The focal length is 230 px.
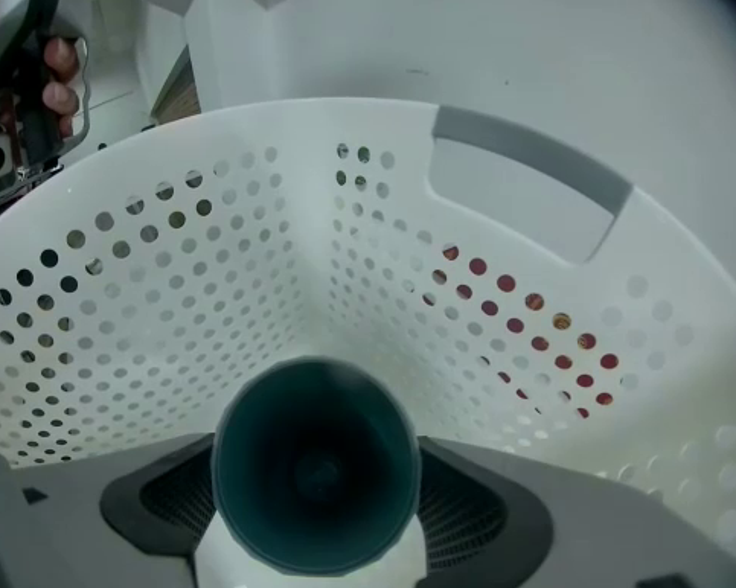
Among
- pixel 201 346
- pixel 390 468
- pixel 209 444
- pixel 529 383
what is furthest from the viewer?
pixel 201 346

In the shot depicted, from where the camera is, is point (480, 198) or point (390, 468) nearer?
point (390, 468)

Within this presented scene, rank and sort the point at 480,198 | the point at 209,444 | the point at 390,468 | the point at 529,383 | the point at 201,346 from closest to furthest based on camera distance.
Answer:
the point at 209,444
the point at 390,468
the point at 529,383
the point at 201,346
the point at 480,198

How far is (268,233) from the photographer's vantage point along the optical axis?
145mm

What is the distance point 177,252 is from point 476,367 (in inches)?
7.39

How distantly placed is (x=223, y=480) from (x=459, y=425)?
167mm

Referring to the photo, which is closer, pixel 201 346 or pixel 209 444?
pixel 209 444

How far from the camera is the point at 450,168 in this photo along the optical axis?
40.6 cm

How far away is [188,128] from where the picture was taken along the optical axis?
7.9cm

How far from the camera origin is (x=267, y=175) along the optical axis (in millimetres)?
126

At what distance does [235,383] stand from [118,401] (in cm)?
10.1

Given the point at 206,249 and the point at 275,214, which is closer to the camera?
the point at 206,249

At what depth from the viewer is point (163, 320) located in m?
0.106

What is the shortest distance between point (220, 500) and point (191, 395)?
0.138m

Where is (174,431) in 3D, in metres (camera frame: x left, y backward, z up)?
(0.172, -0.139, -0.124)

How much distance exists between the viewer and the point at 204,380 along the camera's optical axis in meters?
0.148

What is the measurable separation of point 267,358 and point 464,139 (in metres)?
0.216

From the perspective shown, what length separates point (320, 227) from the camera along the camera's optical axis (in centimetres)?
16.8

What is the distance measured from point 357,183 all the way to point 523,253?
3.81 inches

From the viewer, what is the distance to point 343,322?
0.204 m

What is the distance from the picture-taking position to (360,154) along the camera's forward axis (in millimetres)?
126

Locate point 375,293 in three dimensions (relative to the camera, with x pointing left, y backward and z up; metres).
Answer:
(-0.006, -0.165, 0.001)

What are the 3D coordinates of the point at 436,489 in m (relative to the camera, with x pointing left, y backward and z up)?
(-0.026, -0.062, -0.064)
